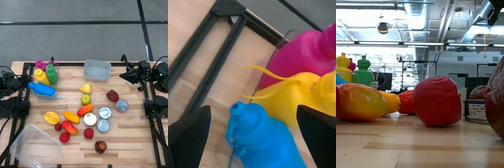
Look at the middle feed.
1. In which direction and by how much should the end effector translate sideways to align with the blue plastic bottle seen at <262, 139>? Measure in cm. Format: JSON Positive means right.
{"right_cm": 1.1}
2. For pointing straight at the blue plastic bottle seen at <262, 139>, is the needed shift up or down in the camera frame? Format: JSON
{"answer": "down"}
